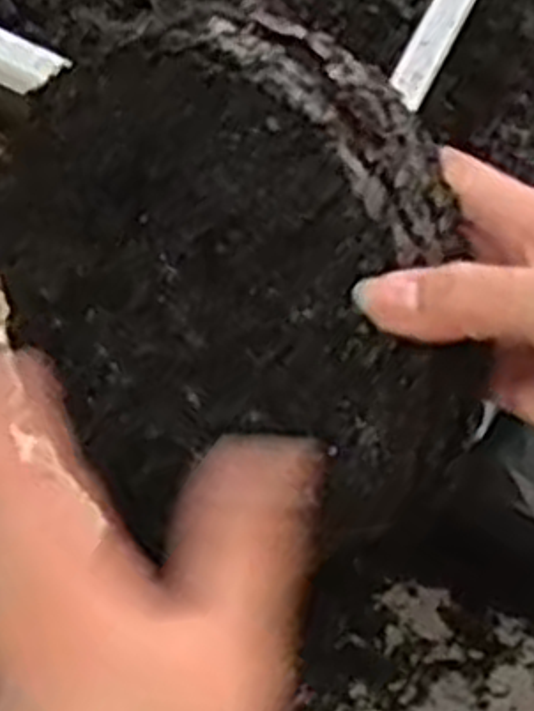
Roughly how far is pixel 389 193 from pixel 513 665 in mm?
495

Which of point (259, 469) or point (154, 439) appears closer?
point (259, 469)

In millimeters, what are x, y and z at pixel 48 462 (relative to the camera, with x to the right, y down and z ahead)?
(-63, 31, 345)

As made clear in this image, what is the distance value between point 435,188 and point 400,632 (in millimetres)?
460

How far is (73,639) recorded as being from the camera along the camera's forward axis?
0.324m

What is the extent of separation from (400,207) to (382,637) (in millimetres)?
467

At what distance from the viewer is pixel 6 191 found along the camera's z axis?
0.483m

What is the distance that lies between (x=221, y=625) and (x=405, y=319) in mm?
104

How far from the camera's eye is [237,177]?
401 mm

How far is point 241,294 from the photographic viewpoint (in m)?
0.419

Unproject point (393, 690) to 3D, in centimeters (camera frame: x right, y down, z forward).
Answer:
(7.8, 21.0, 77.8)

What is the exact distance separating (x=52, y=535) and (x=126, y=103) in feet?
0.544

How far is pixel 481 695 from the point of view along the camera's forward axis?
0.784 meters

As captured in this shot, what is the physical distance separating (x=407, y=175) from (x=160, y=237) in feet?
0.323

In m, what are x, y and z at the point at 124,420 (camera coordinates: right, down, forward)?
(-0.056, 0.025, 0.475)

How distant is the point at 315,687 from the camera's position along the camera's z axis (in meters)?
0.771

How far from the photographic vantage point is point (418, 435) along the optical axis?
38.9cm

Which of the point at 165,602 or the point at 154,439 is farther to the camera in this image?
the point at 154,439

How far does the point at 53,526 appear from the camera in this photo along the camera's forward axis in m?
0.337

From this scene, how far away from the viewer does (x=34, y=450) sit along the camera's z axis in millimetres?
346
